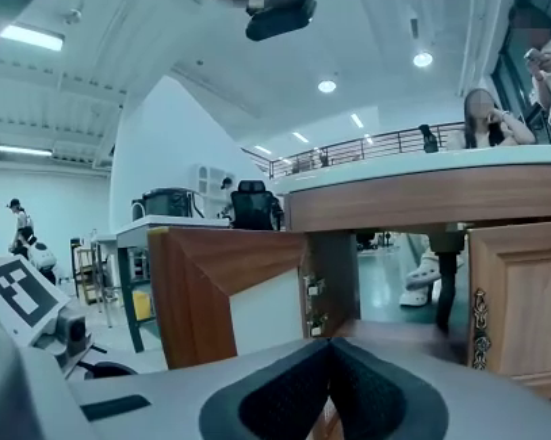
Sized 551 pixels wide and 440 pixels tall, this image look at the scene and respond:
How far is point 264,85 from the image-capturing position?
236.97 inches

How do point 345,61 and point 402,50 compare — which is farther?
point 345,61

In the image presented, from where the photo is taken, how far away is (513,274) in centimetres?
13.9

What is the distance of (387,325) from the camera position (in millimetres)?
428

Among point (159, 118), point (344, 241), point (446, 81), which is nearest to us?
point (344, 241)

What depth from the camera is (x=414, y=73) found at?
4.266 metres

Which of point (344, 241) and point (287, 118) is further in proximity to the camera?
point (287, 118)

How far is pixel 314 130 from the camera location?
23.043 ft

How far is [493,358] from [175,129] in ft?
14.686

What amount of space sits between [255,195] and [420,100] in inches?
241.11

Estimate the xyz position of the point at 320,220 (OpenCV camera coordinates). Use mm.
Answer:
(69, 0, 317)

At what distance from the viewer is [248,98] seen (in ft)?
21.784

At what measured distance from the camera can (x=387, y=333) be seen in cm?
38.8

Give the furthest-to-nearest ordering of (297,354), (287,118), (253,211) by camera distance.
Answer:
(287,118) > (253,211) > (297,354)

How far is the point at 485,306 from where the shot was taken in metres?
0.156

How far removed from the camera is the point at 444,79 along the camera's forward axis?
398.3 centimetres

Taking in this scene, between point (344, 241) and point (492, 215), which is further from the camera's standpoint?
point (344, 241)

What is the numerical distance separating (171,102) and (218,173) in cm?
164.3

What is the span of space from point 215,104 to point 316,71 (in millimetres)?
3453

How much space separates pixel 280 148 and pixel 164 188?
6436 mm

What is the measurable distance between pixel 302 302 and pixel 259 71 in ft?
22.353

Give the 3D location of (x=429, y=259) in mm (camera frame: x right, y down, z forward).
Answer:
(516, 132, 557)

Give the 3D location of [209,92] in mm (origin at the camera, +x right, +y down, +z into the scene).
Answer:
(-2359, -4172, 6465)
